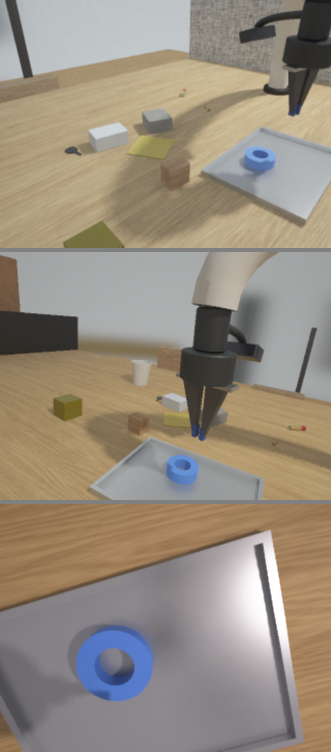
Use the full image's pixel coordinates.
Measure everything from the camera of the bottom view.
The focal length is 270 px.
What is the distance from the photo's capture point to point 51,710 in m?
0.25

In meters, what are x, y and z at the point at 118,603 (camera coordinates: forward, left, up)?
(0.227, 0.038, 0.019)

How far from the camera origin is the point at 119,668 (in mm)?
238

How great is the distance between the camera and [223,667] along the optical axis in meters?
0.24

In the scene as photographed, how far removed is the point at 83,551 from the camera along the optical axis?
0.22 metres

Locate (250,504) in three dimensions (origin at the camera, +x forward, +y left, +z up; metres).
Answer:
(0.216, -0.064, 0.091)

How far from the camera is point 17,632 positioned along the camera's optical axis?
0.758 ft

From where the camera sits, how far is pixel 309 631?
0.24 metres

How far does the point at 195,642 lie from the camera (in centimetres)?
23.4

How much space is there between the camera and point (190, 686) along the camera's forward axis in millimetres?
242
